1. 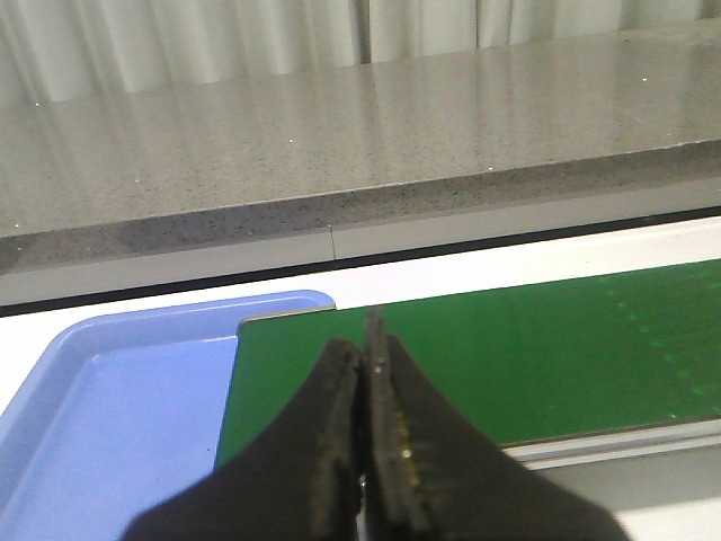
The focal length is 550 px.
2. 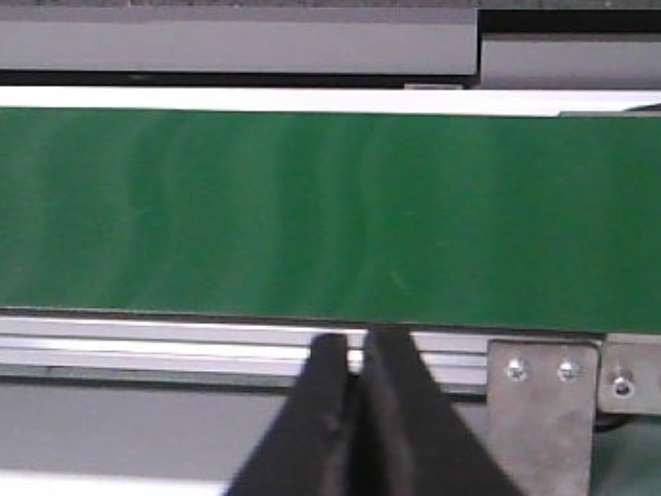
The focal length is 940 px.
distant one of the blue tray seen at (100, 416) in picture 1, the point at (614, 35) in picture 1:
point at (614, 35) in picture 1
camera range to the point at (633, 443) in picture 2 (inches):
13.9
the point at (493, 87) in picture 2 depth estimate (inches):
24.1
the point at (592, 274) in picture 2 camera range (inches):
12.5
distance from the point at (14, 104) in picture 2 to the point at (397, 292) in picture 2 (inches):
15.3
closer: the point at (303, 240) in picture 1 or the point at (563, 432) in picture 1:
point at (563, 432) in picture 1
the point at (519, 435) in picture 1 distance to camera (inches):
12.4
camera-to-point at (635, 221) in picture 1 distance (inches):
24.9
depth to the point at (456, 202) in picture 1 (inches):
23.5
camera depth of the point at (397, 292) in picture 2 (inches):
12.4
